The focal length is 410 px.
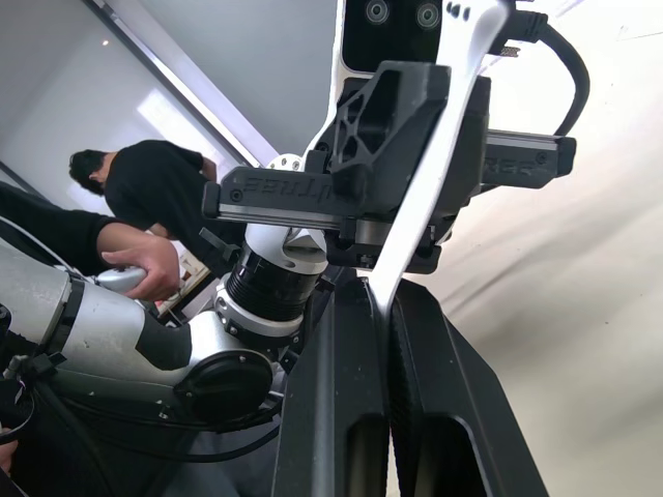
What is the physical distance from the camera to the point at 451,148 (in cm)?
7.2

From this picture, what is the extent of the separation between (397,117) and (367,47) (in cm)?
8.1

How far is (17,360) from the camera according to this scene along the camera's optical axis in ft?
0.74

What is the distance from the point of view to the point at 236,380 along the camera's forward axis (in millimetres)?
290

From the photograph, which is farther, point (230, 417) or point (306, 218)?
point (230, 417)

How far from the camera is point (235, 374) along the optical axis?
287mm

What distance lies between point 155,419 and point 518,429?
28.0 cm

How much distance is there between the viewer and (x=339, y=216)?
0.13 metres

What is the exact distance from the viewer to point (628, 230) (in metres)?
0.24

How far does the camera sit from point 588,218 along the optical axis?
0.889ft

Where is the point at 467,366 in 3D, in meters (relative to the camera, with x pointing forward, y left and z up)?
(0.066, -0.023, -0.019)

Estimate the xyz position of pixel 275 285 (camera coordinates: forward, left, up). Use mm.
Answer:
(273, 36, -26)

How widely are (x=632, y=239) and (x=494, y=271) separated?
0.301 ft

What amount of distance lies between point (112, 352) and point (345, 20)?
23.7 cm

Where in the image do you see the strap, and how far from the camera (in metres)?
(415,197), 0.078 metres

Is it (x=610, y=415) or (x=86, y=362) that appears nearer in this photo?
(x=610, y=415)

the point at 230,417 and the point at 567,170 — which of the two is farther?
the point at 230,417

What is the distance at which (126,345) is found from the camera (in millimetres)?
264
